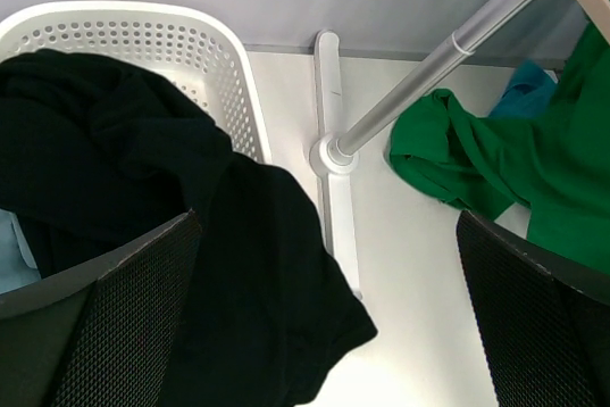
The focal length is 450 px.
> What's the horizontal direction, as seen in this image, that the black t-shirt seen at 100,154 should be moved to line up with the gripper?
right
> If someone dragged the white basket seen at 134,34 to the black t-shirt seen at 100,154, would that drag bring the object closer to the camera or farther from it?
closer
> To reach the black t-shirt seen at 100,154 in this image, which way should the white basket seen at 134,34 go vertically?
down
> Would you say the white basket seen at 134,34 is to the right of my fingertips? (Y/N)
N.
